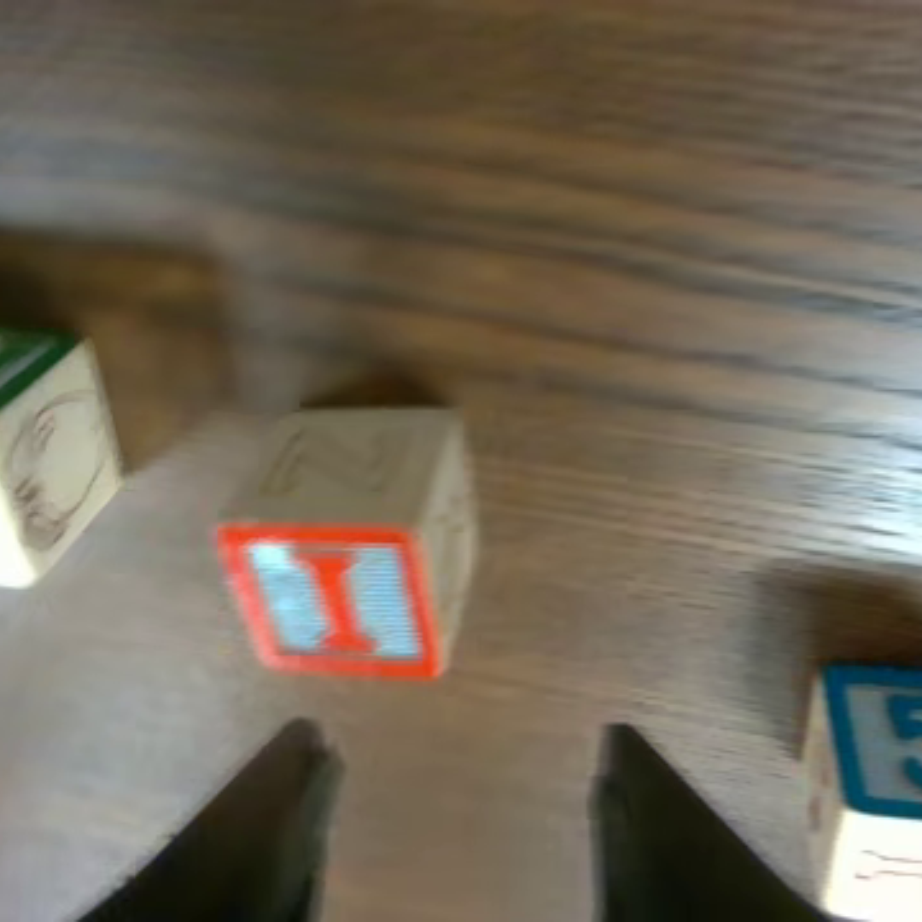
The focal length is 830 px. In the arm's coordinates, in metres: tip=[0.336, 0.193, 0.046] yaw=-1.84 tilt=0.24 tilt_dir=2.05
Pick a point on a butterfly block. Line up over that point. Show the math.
Butterfly block: pixel (347, 523)
Going straight down, the gripper lands at: (516, 486)
Offset right in the picture: about -0.021 m
Offset up in the picture: about 0.012 m, ignoring height (the point only appears below the landing spot because of the viewpoint)
Picture right, in the arm's axes = (cos(yaw), sin(yaw)) = (cos(-1.84), sin(-1.84)) = (-0.266, -0.964)
Picture up, in the arm's axes = (-sin(yaw), cos(yaw)) = (0.964, -0.266)
Move = offset right * picture right + offset up * picture up = -0.021 * (-0.266, -0.964) + 0.012 * (0.964, -0.266) = (0.017, 0.017) m
Target = tip + move = (0.336, 0.193) + (0.017, 0.017) = (0.353, 0.210) m
Distance to move = sqrt(0.017^2 + 0.017^2) = 0.024 m
Lined up to begin with (within 0.02 m)? 0.024 >= 0.02, so no
